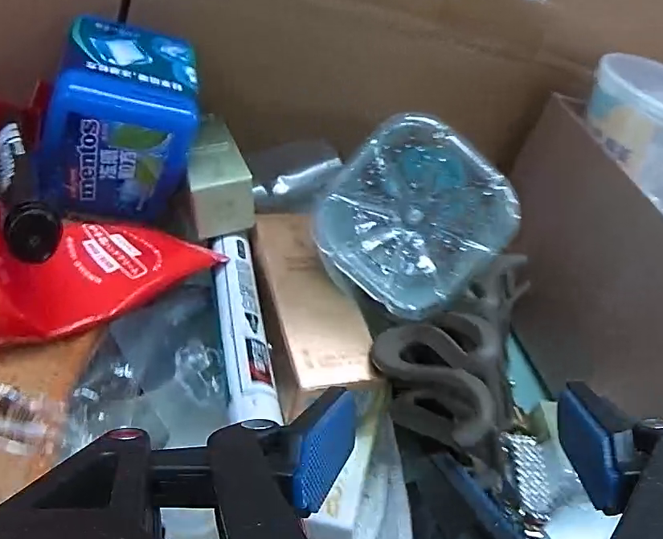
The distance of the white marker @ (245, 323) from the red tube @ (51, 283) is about 65 millimeters.
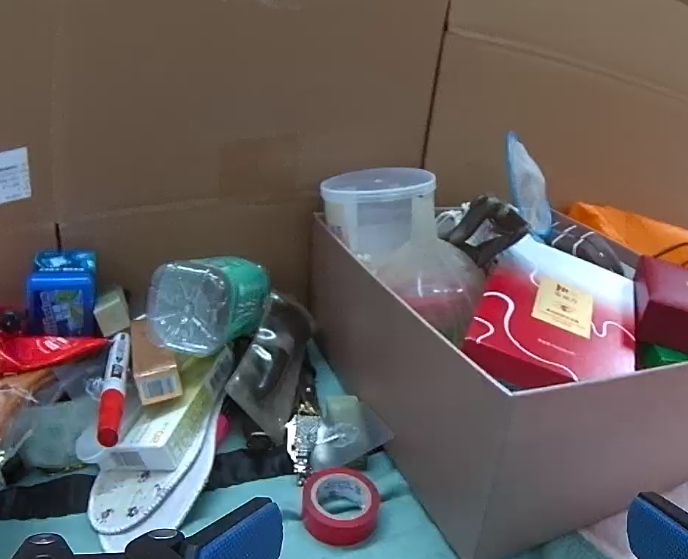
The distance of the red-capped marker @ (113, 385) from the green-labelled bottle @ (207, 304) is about 79 millimeters.
